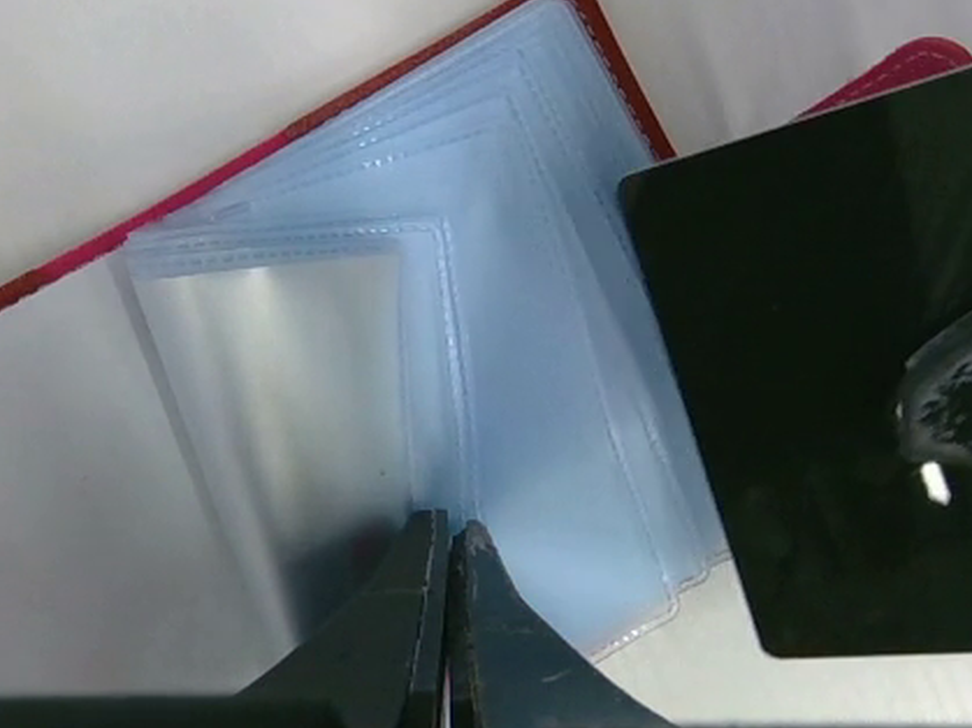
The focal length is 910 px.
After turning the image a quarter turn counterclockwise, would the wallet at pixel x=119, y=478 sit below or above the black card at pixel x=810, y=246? below
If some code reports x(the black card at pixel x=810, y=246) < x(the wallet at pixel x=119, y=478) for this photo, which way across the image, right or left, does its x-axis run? left
